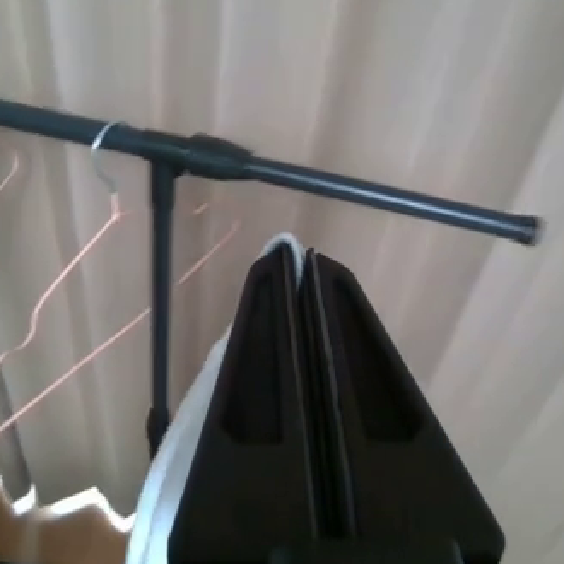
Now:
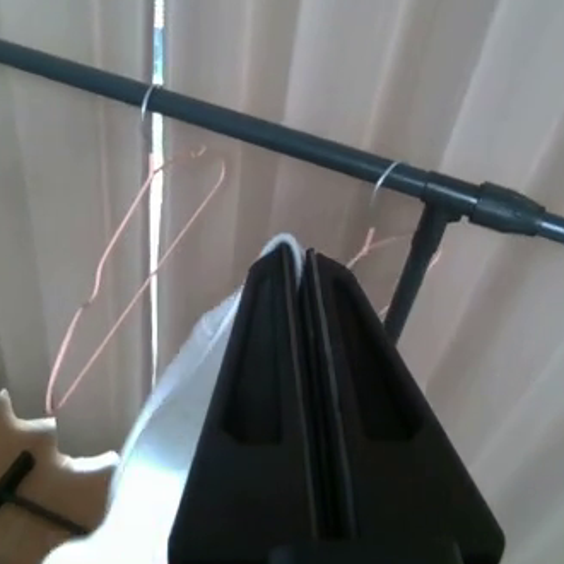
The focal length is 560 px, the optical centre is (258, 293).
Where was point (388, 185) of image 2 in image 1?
[107, 146]
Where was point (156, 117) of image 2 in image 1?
out of view
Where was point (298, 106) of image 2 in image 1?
[73, 87]
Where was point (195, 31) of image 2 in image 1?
out of view
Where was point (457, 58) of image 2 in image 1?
[208, 26]
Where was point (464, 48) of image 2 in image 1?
[211, 15]
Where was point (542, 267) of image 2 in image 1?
[335, 219]
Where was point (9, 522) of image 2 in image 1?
out of view
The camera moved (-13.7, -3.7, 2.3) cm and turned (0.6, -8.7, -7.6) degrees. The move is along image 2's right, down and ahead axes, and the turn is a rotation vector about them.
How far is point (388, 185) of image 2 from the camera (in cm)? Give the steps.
Match in image 1: (107, 146)
Lens distortion: small
With the camera's turn undone = (107, 146) rotated by (-0.6, 8.7, 7.6) degrees = (215, 143)
Shift in x = 215 - 388 = -173 px
Pixels from centre = 215 - 258 = -43 px
Depth = (focal length · move right - pixels from centre · move ahead) / shift = (560 · (-13.7) - (-43) · 2.3) / (-173) = (-7672 - (-98.9)) / (-173) = -7573.1 / (-173) = 43.8 cm
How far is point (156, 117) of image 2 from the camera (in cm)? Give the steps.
Match in image 1: out of view, so can't triangulate
Depth by eye ≈ 80.3 cm
